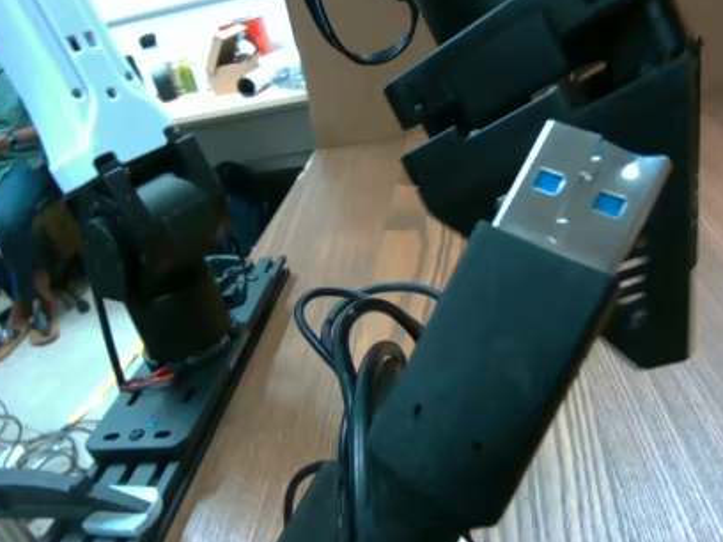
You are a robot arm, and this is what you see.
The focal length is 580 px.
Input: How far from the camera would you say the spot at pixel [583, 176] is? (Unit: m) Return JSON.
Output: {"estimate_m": 0.079}
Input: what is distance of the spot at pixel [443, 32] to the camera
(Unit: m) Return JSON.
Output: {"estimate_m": 0.161}
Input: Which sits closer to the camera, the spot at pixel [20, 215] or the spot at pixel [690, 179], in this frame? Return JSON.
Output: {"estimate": "spot at pixel [690, 179]"}
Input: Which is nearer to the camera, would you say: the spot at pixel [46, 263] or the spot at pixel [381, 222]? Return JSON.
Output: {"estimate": "spot at pixel [381, 222]"}
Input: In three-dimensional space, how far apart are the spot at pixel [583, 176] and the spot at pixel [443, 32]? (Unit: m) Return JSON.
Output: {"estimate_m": 0.098}
